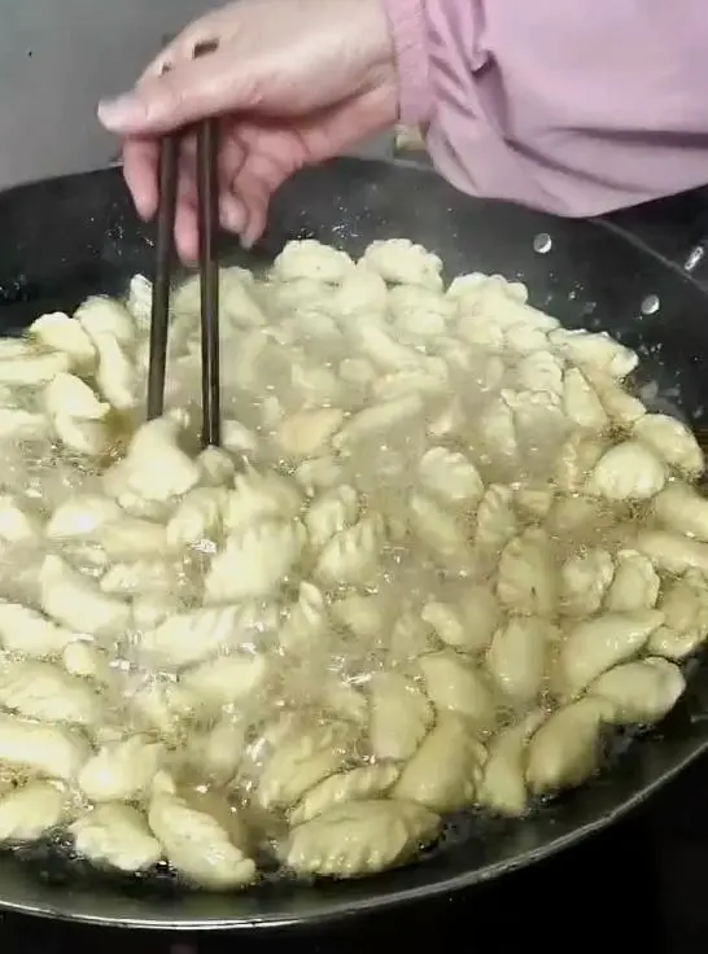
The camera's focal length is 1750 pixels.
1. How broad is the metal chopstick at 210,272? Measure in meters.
0.008 m.
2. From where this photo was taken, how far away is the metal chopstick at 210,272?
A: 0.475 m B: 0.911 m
B
